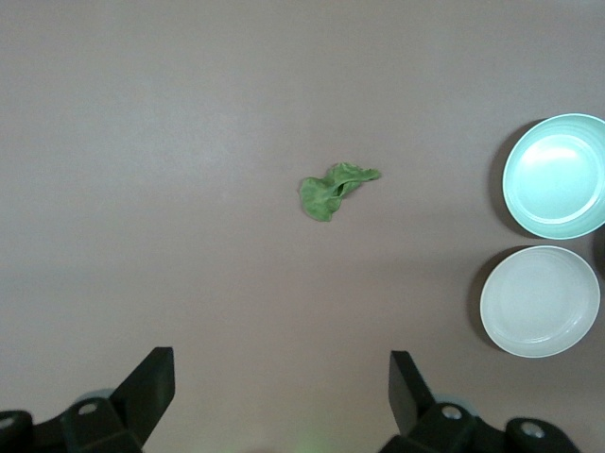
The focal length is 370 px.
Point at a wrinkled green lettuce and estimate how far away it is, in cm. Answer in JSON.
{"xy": [322, 193], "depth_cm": 59.9}
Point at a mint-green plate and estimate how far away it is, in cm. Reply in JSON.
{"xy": [553, 179], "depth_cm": 59.3}
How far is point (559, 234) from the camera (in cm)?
59.7
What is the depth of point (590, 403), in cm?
66.2
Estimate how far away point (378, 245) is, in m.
0.628
